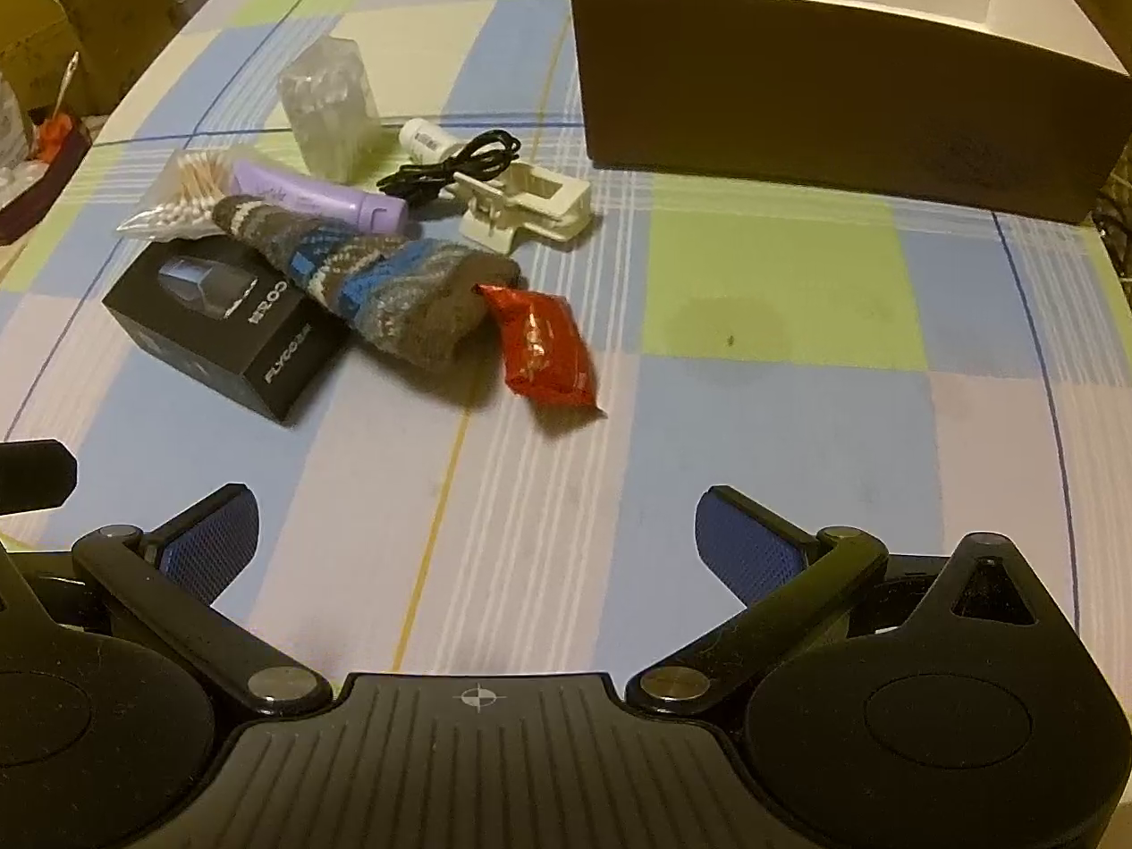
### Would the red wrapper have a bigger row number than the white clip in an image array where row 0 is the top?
yes

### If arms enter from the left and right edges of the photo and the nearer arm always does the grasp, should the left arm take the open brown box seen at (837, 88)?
no

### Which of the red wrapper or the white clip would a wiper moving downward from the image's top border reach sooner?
the white clip

